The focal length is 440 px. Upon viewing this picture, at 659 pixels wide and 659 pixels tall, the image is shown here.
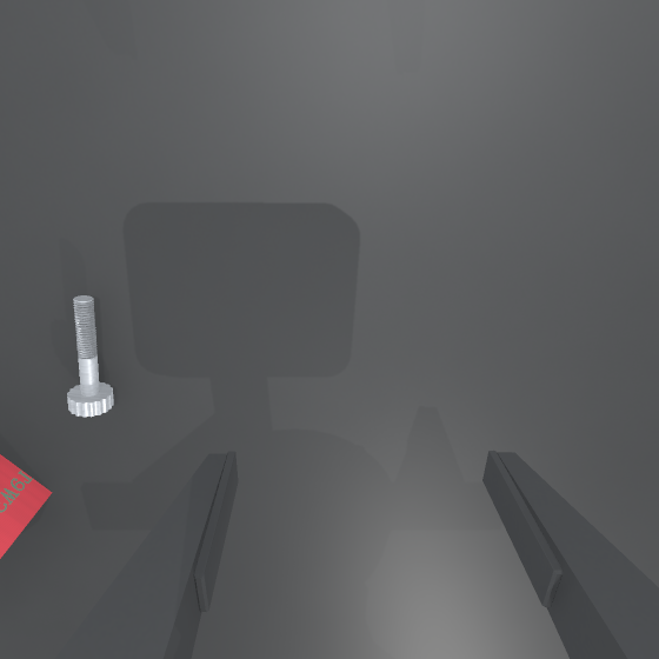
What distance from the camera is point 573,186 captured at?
0.371 feet

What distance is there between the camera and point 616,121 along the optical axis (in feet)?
0.352

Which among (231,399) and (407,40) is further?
(231,399)

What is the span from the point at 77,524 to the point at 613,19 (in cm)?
21.8

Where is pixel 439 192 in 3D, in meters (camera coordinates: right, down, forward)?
(0.029, -0.036, 0.113)

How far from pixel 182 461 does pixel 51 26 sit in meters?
0.124

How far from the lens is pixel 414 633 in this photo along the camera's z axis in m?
0.183

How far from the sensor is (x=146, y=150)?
109mm

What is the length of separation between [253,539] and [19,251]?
0.122 m

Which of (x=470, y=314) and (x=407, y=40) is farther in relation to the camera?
(x=470, y=314)

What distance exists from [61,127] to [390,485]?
143mm

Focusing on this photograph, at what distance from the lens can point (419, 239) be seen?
0.388ft

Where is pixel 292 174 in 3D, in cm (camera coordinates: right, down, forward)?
(-0.9, -4.0, 11.1)

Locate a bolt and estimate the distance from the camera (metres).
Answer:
(90, 388), 0.126 metres

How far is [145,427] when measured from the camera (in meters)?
0.141

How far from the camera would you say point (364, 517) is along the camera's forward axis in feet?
0.517

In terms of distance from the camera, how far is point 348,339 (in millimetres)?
130
